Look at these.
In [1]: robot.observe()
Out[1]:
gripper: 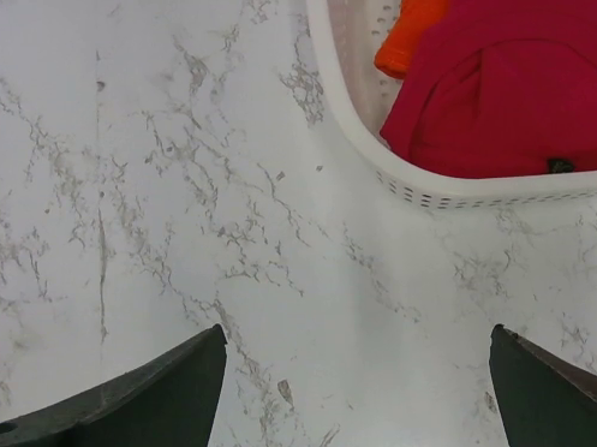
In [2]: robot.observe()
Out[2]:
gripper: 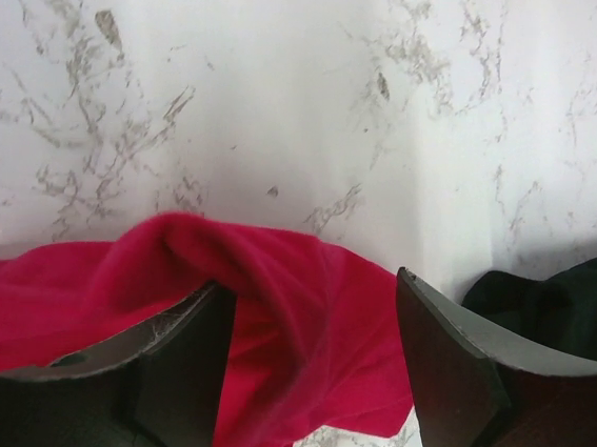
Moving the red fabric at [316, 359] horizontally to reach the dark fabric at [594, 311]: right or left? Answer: right
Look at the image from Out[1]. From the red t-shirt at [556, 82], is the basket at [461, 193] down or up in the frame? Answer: down
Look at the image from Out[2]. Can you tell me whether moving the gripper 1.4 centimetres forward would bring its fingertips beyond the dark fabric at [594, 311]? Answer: nope
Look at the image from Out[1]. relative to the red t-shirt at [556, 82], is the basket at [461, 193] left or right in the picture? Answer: left
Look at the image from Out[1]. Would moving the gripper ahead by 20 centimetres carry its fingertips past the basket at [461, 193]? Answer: yep
